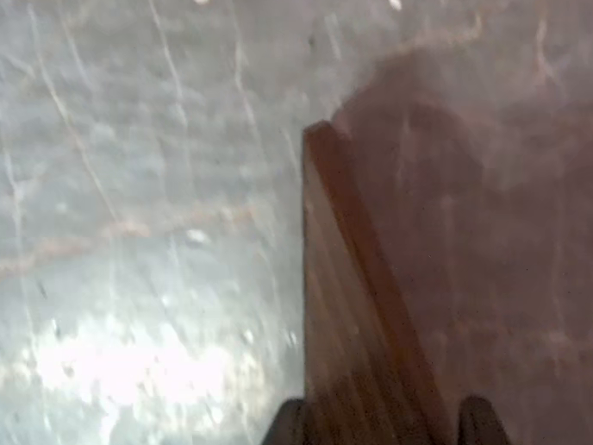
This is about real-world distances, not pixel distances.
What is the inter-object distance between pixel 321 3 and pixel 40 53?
2.28 inches

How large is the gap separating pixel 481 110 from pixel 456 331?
40mm

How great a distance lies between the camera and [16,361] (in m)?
0.13

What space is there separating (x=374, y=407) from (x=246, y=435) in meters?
0.04

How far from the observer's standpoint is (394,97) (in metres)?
0.11

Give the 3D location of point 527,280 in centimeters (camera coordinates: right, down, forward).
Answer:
(4.5, 1.0, 11.1)

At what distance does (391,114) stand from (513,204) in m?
0.03

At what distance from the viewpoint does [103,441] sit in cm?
13.4

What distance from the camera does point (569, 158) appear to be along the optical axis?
106mm

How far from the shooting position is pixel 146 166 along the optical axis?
12.2 centimetres

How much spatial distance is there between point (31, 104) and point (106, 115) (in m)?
0.02

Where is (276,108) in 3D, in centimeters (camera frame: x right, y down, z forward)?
(-0.4, -2.2, 11.5)

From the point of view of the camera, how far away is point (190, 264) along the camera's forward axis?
0.405 feet

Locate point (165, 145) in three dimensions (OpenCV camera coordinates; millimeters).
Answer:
(-25, -15, 120)

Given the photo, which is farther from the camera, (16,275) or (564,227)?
(16,275)

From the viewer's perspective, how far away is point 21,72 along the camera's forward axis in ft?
0.40

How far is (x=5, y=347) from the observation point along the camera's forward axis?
134mm

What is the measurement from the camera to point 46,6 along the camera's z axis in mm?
120

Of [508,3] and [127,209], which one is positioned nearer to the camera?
[508,3]

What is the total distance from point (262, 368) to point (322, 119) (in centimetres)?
4.8
